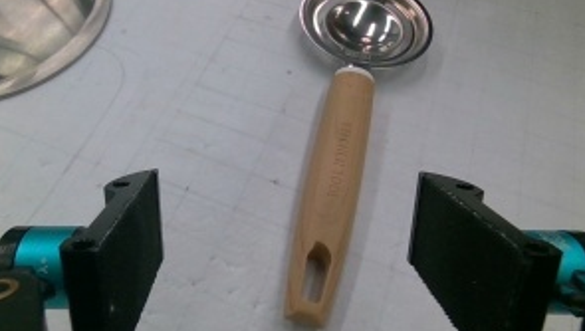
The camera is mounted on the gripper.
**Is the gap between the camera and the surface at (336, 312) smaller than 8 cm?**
no

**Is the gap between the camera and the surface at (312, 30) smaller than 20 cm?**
no

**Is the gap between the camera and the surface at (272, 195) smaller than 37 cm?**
yes

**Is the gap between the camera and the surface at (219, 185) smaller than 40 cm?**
yes

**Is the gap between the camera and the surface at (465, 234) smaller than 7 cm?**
no

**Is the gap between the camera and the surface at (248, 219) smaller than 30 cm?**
yes

